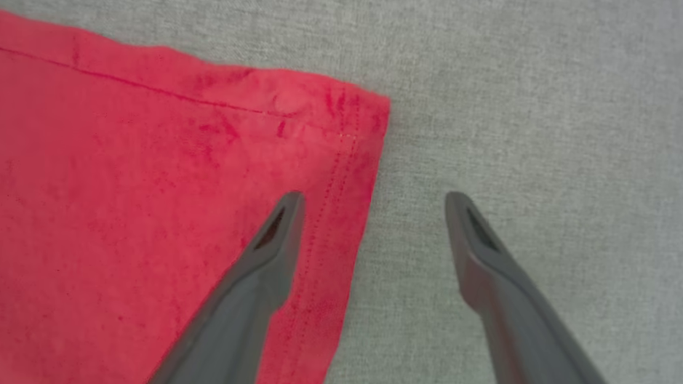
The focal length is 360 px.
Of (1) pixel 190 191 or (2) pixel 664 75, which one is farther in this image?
(2) pixel 664 75

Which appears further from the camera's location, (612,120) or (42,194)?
(612,120)

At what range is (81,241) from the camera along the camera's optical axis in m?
0.128

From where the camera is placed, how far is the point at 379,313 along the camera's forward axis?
5.57 inches

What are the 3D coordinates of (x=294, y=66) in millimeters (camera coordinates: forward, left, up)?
(133, 17, 47)

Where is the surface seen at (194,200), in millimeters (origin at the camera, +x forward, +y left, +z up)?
(130, 51, -3)

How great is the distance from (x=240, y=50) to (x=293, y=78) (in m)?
0.022

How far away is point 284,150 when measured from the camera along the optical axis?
0.429ft

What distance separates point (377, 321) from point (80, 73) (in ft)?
0.454

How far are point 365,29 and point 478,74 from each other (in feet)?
0.160

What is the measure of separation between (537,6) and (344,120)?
0.321 feet

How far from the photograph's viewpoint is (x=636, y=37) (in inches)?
5.82

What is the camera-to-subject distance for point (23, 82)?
0.399ft

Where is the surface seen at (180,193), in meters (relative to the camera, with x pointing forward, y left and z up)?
(0.129, 0.056, 0.000)

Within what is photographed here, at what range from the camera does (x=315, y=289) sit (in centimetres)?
13.7

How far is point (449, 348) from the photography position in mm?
146

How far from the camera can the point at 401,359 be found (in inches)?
5.67

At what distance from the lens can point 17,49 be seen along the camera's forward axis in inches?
4.74
